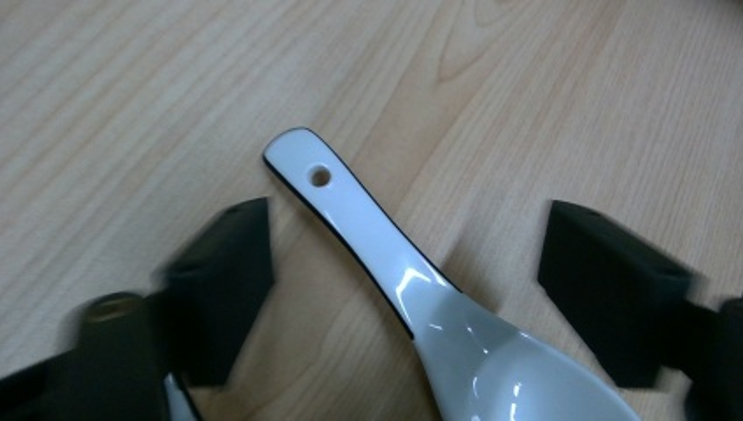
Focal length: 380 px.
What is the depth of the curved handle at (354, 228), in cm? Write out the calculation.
True size ≈ 1.4 cm
Edges: (342, 240), (378, 207)
Size in the image = √((378 - 342)² + (240 - 207)²) = 49 px
Distance = focal length × true size / size in the image = 380 × 1.4 / 49 = 10.9 cm
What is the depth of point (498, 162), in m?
0.129
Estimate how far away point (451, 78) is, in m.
0.135
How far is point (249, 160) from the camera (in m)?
0.115
